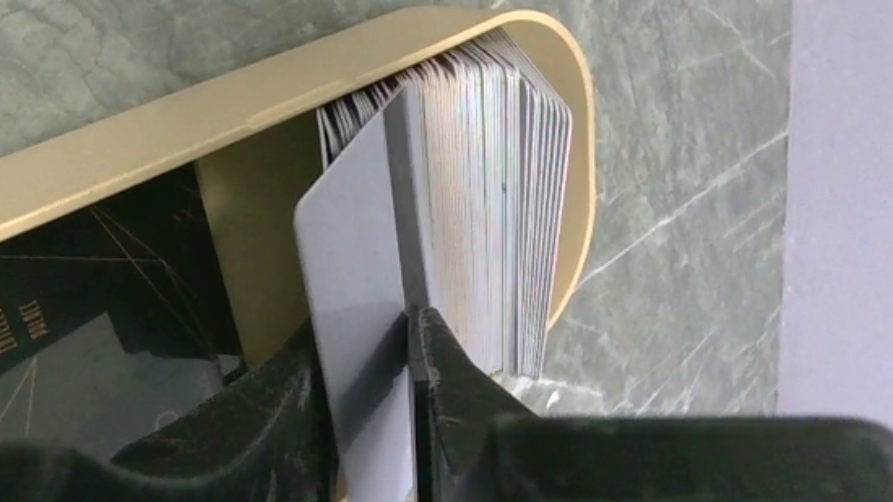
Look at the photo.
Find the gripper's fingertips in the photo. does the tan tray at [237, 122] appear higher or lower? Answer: higher
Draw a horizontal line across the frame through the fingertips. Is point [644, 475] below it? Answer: yes
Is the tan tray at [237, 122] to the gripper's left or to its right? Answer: left
